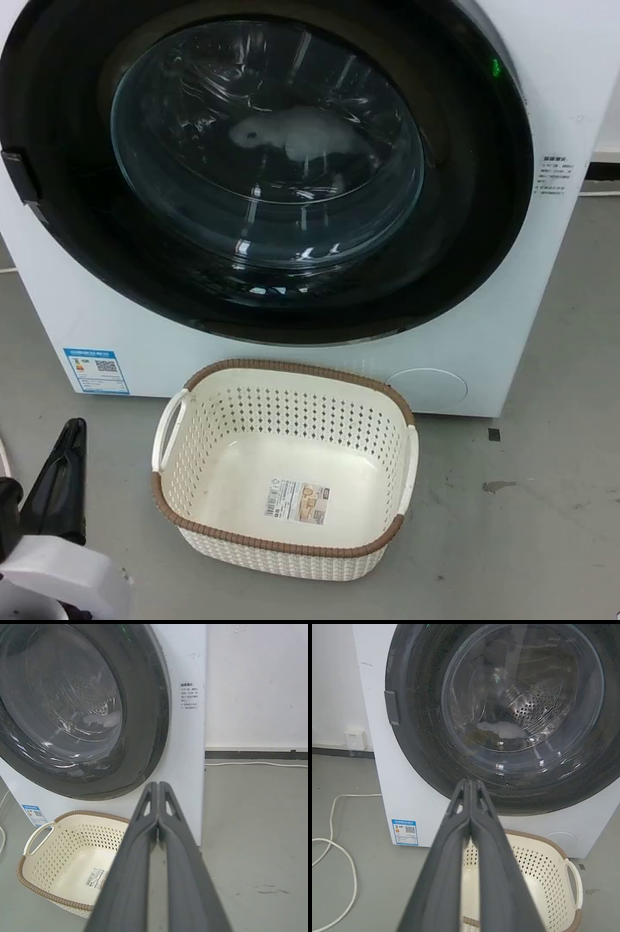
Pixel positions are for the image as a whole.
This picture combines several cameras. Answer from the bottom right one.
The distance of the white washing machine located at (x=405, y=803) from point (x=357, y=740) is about 696 millimetres.
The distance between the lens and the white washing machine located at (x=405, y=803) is 560 millimetres.
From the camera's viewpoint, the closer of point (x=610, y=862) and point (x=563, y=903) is point (x=563, y=903).
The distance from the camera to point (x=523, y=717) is 449 millimetres.
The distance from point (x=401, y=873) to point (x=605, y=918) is 574 millimetres.
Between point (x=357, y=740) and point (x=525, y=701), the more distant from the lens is point (x=357, y=740).
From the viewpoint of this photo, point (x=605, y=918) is 536 millimetres away.
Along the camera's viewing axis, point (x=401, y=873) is 618 millimetres out.
